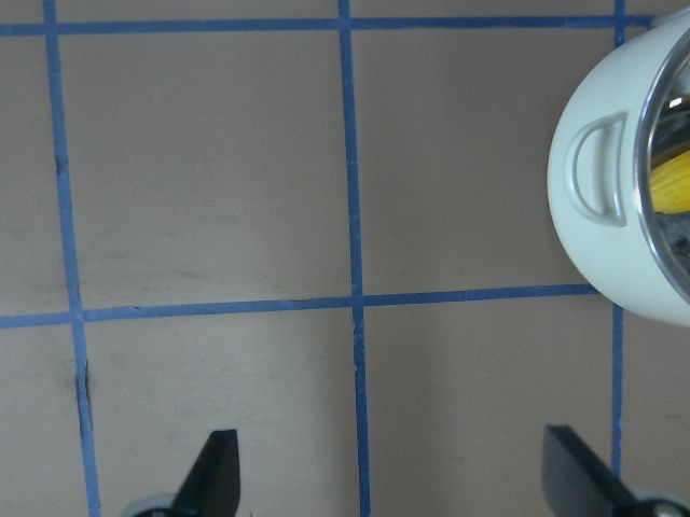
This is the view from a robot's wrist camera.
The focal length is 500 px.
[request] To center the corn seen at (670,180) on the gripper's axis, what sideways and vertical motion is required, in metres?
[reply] 0.232 to the right and 0.095 up
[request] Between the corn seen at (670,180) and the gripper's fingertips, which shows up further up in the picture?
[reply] the corn seen at (670,180)
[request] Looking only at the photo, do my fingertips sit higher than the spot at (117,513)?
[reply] yes
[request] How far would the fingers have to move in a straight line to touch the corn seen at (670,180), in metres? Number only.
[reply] 0.339
